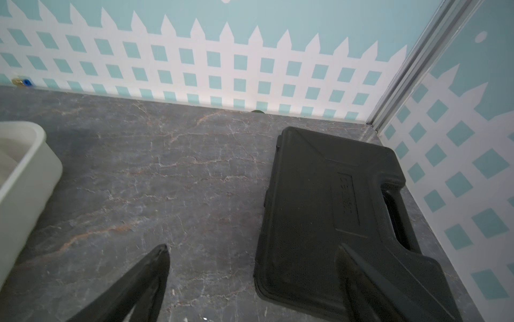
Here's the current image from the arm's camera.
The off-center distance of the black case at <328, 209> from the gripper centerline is 0.089 metres to the right.
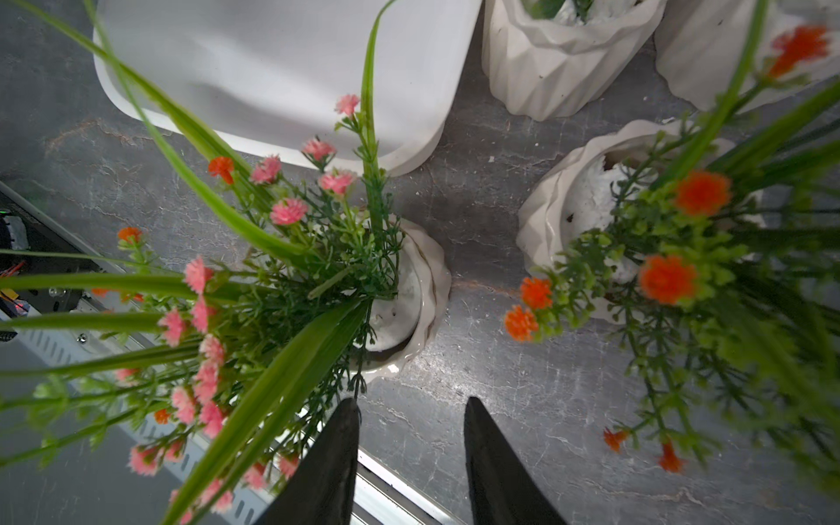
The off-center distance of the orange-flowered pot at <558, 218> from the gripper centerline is 0.066 metres to the right.
